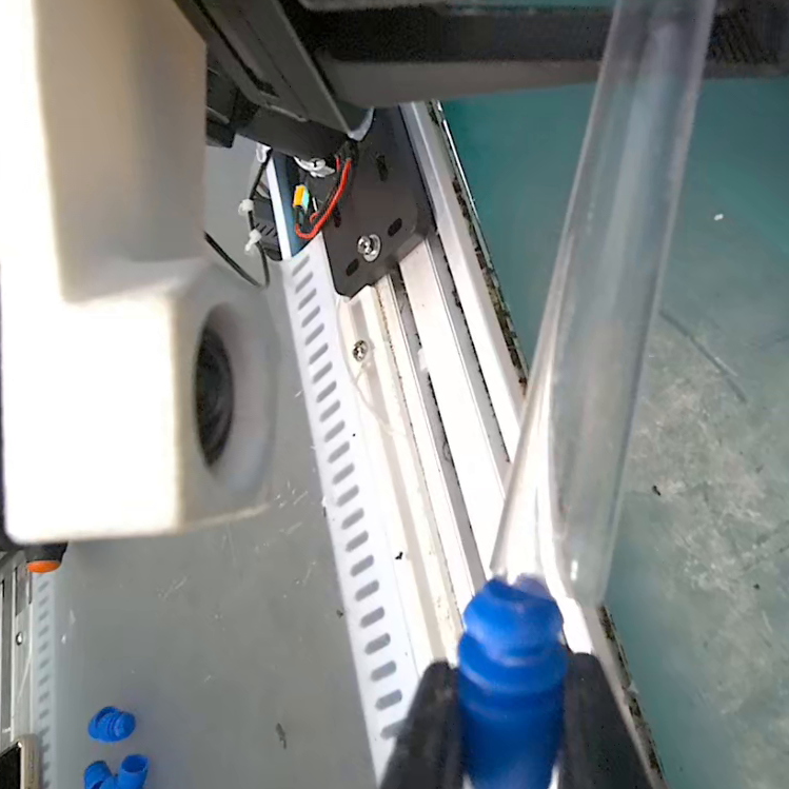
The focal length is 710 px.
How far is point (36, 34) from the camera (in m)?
0.08
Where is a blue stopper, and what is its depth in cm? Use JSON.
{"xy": [511, 649], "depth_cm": 8.3}
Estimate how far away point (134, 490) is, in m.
0.07
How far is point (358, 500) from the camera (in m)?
0.35
